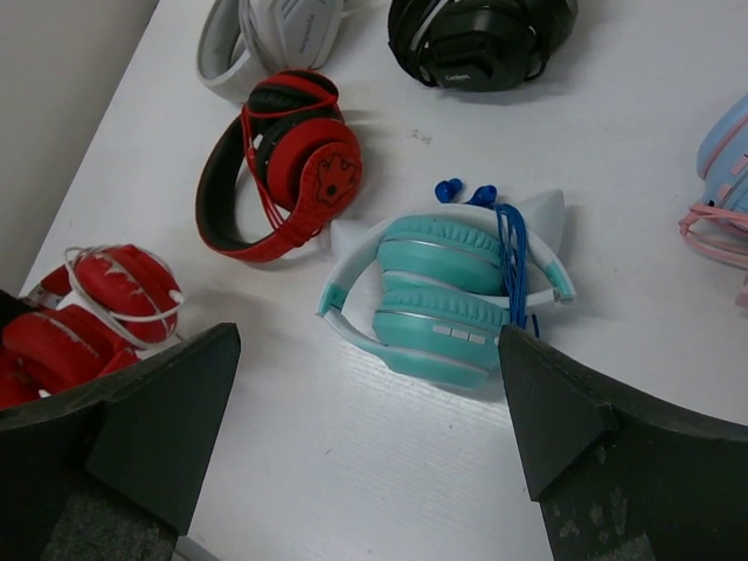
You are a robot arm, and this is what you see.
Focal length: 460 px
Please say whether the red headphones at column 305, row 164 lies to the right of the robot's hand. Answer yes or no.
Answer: No
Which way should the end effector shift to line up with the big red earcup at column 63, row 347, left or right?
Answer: Left
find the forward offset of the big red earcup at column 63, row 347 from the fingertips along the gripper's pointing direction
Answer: 7.6 cm
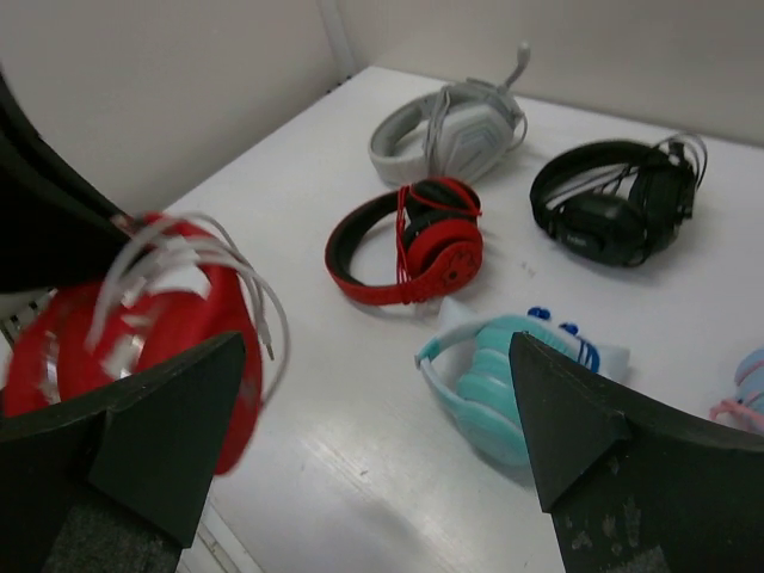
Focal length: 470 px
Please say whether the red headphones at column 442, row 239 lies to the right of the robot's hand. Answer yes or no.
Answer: Yes
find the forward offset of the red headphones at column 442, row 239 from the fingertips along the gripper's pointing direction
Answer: 25.1 cm
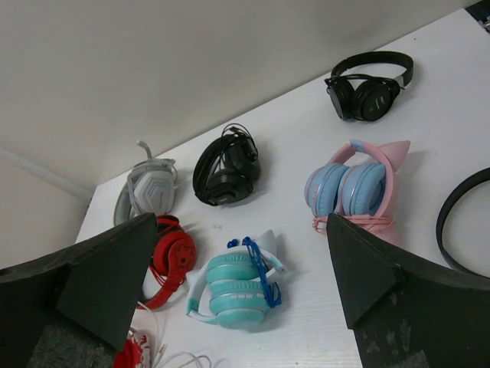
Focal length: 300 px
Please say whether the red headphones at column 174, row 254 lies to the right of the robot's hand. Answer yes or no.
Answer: No
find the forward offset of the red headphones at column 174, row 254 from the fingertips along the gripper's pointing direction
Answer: 16.3 cm
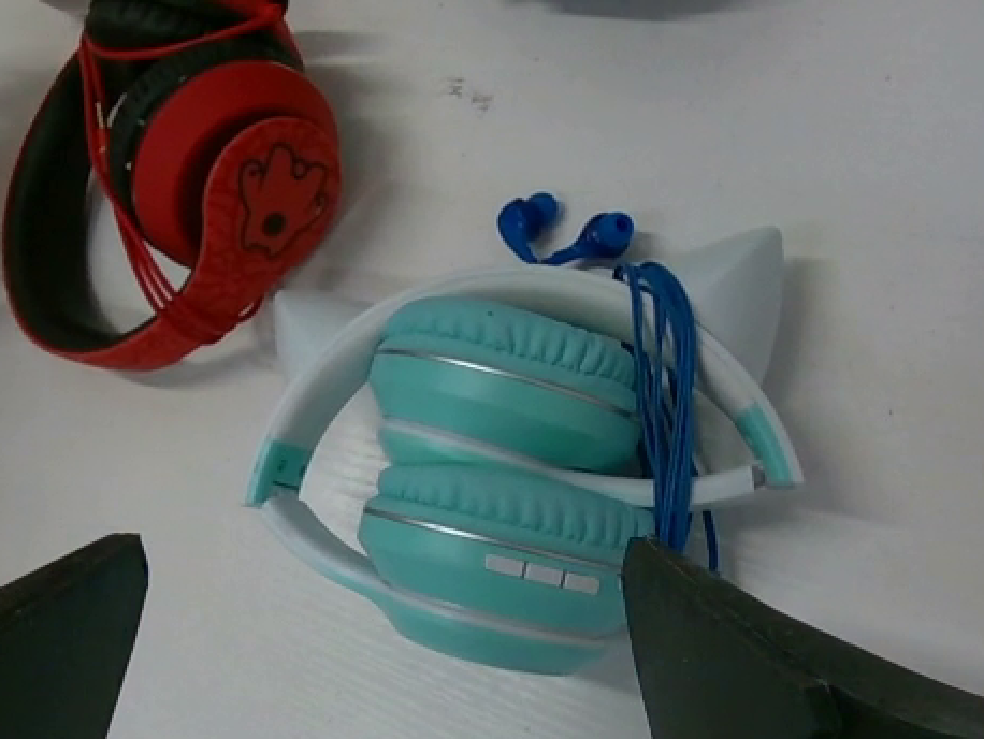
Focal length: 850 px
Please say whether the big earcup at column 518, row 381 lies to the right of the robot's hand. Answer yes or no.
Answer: Yes
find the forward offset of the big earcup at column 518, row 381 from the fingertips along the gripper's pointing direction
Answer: 7.9 cm
